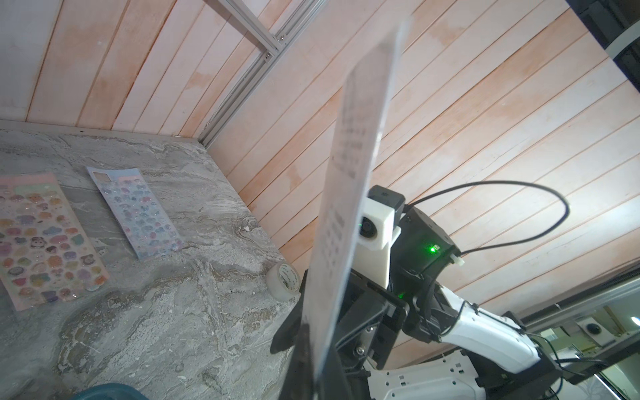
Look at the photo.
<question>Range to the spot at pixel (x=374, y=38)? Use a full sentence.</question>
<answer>The distance from the camera to the spot at pixel (x=374, y=38) is 60.9 cm.</answer>
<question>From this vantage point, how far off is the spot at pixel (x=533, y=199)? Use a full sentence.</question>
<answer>The distance between the lens and the spot at pixel (x=533, y=199) is 58.4 cm.</answer>
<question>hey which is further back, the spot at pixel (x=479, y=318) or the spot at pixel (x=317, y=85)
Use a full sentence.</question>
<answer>Between the spot at pixel (x=317, y=85) and the spot at pixel (x=479, y=318), the one that lies farther from the camera is the spot at pixel (x=317, y=85).</answer>
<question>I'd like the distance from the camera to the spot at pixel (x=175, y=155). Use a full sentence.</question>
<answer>The picture puts the spot at pixel (x=175, y=155) at a depth of 60.7 cm.</answer>
